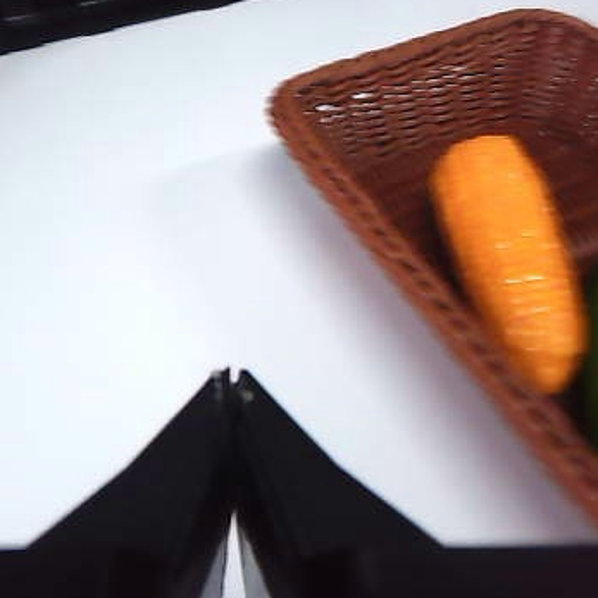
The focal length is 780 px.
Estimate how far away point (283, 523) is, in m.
0.082
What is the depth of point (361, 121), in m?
0.429
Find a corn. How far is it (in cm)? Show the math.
Pixel: (492, 195)
Opposite edges: (463, 282), (567, 247)
Apparent size = √((567 - 463)² + (282 - 247)²) = 110 px
Physical size ≈ 4.6 cm
Distance = focal length · physical size / apparent size = 780 · 4.6 / 110 = 32.6 cm
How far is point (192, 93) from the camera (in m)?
0.522
